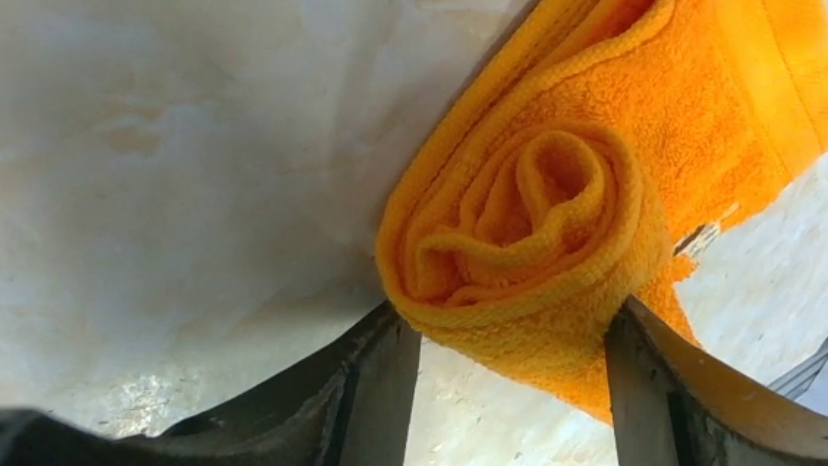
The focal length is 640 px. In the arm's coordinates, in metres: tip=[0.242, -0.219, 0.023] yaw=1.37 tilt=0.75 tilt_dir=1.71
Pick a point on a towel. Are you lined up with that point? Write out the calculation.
Towel: pixel (654, 104)
Spot straight below the gripper: (507, 304)
Gap right in the image ≈ 0.044 m
Gap up in the image ≈ 0.038 m
Image right, in the arm's axes = (cos(yaw), sin(yaw)) = (cos(1.37), sin(1.37)) = (0.199, 0.980)
Image up, in the arm's axes = (-sin(yaw), cos(yaw)) = (-0.980, 0.199)
Move = gap right × image right + gap up × image up = 0.044 × (0.199, 0.980) + 0.038 × (-0.980, 0.199) = (-0.028, 0.051) m
New position = tip + move = (0.242, -0.219) + (-0.028, 0.051) = (0.214, -0.168) m
Length of the move = √((-0.028)² + 0.051²) = 0.058 m
Lined up (within 0.02 m)? 0.058 ≥ 0.02, so no
